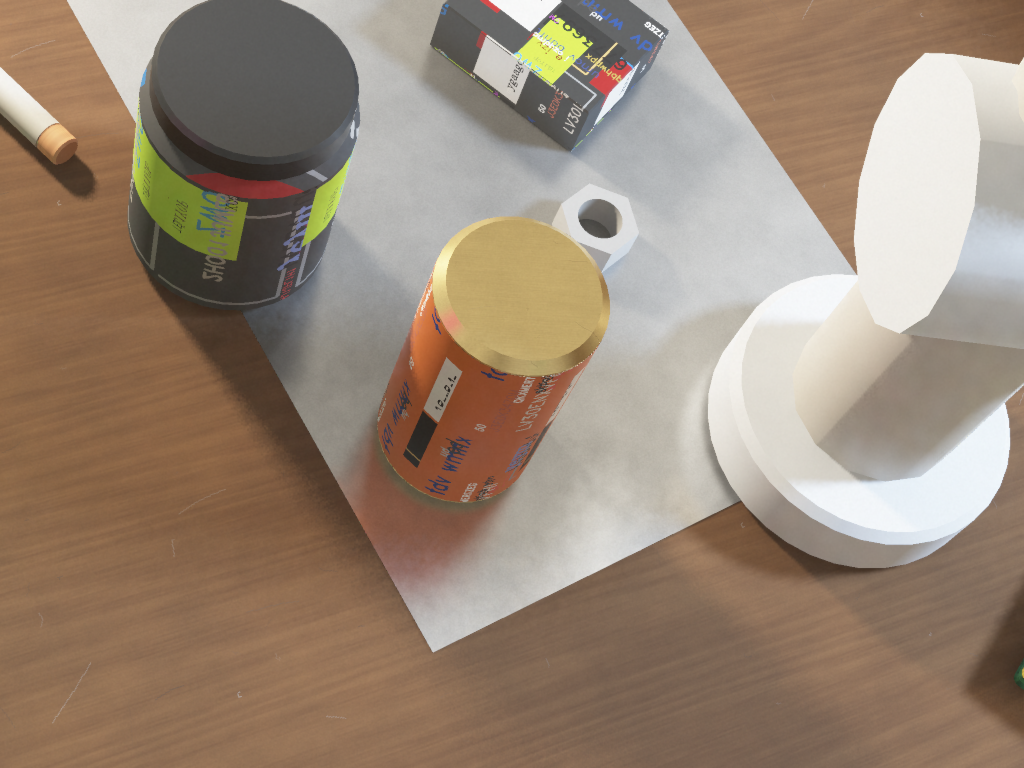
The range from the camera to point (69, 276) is 73 centimetres.
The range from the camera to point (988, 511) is 79 centimetres.
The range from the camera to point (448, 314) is 63 centimetres.
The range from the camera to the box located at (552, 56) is 81 centimetres.
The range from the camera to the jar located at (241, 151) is 65 centimetres.
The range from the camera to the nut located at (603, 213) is 80 centimetres.
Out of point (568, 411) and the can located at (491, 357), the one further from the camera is point (568, 411).
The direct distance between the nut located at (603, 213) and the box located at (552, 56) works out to 8 centimetres.
